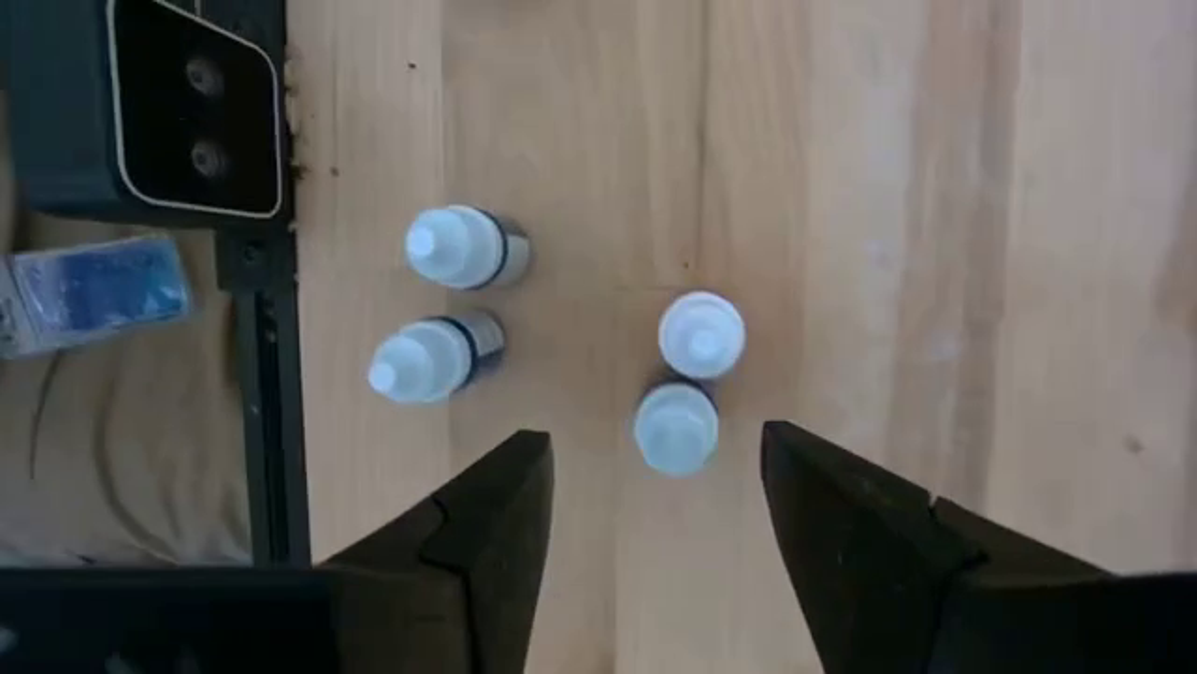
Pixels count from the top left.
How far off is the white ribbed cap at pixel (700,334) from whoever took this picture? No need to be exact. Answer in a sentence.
Seen from the camera, the white ribbed cap at pixel (700,334) lies at a depth of 11 cm.
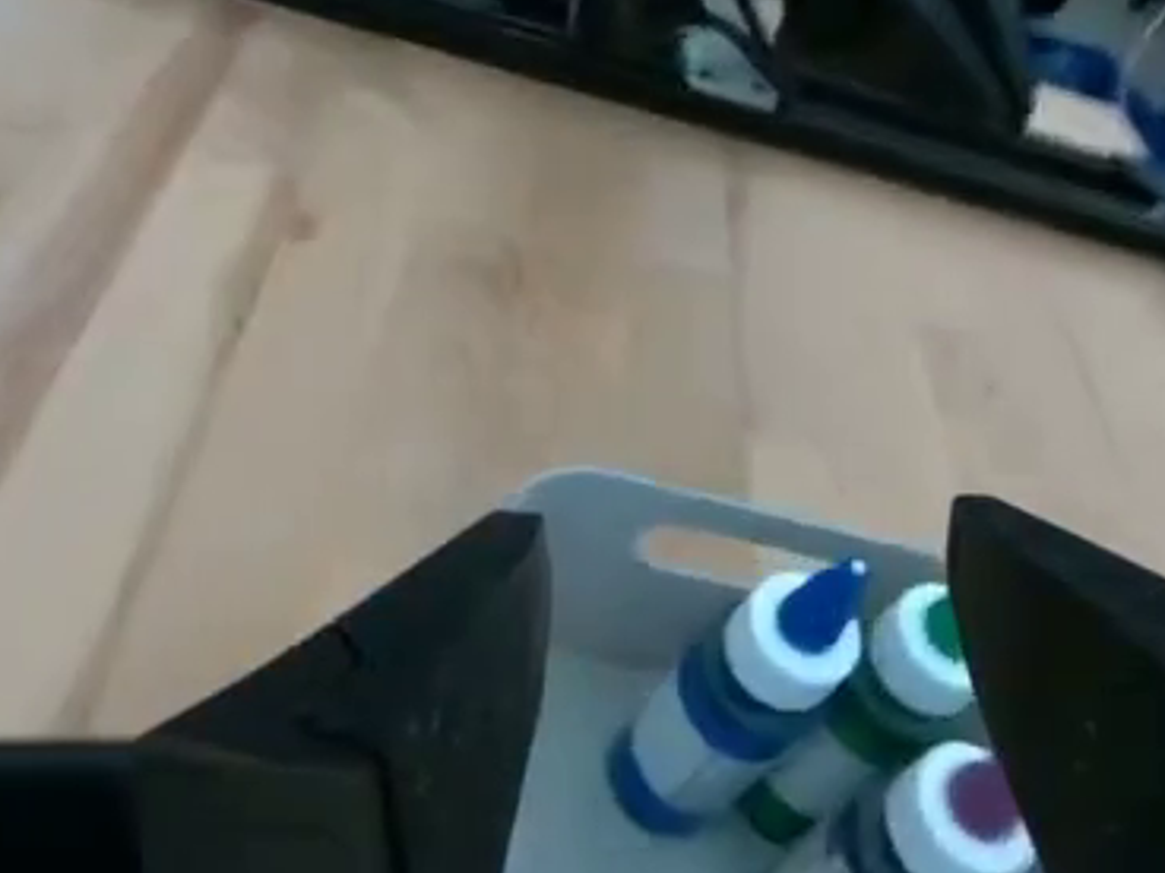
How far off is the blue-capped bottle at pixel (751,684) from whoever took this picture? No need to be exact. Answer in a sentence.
Seen from the camera, the blue-capped bottle at pixel (751,684) lies at a depth of 22 cm.
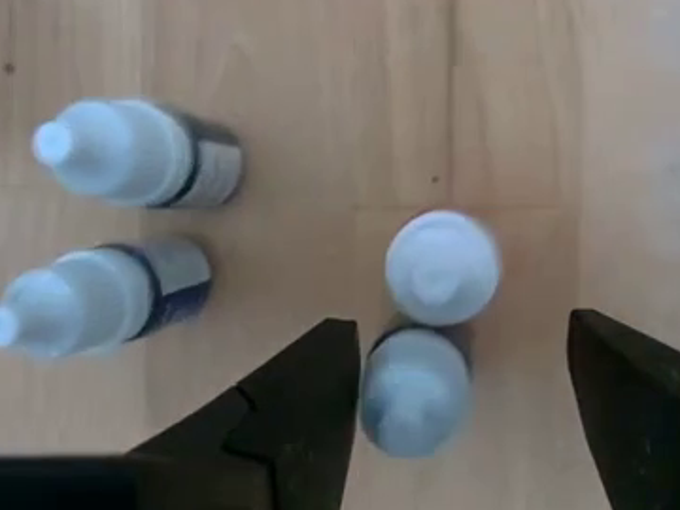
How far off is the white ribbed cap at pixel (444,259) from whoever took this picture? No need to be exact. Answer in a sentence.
Seen from the camera, the white ribbed cap at pixel (444,259) lies at a depth of 8 cm.
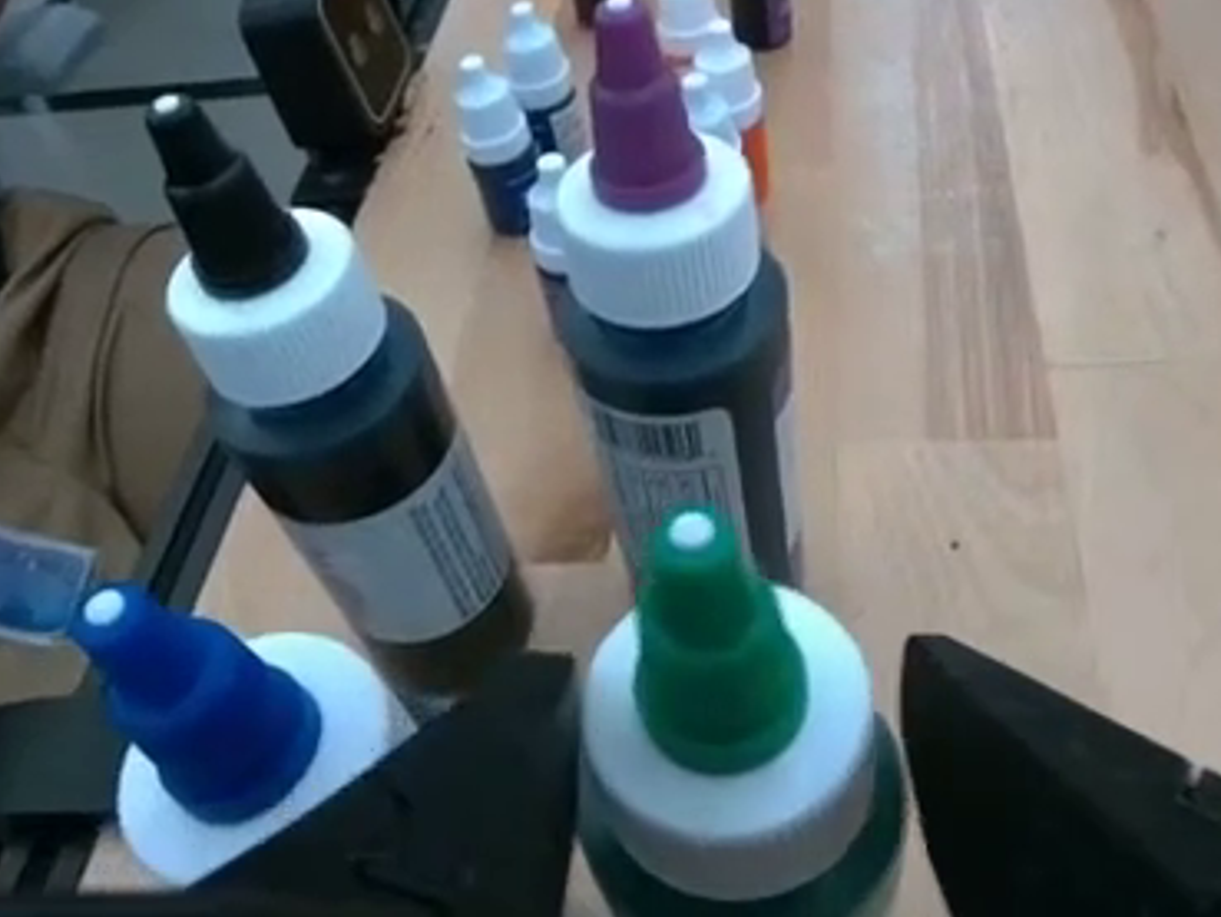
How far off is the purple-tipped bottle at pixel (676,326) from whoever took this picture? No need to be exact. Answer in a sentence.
Seen from the camera, the purple-tipped bottle at pixel (676,326) lies at a depth of 15 cm.
